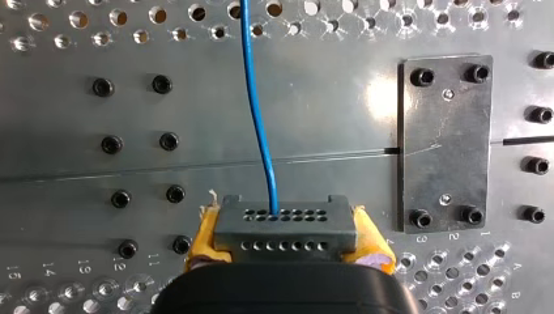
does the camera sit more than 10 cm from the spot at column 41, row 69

yes

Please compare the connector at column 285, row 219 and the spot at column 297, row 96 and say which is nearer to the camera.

the connector at column 285, row 219

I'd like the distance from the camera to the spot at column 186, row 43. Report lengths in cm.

approx. 20.7 cm

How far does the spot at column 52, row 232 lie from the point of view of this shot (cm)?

approx. 22.3 cm

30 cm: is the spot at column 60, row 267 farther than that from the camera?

no

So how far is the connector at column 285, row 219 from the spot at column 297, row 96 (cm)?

approx. 11.8 cm

